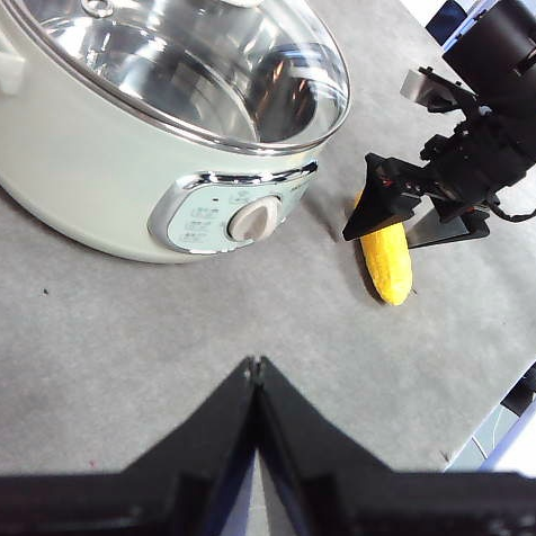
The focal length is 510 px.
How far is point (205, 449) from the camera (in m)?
0.085
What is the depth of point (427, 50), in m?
0.879
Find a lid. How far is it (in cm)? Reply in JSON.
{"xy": [203, 68], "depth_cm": 44.4}
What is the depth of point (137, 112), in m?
0.253
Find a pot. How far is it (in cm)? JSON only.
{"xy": [79, 158], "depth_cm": 28.2}
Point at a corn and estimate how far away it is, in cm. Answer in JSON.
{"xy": [384, 259], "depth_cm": 47.0}
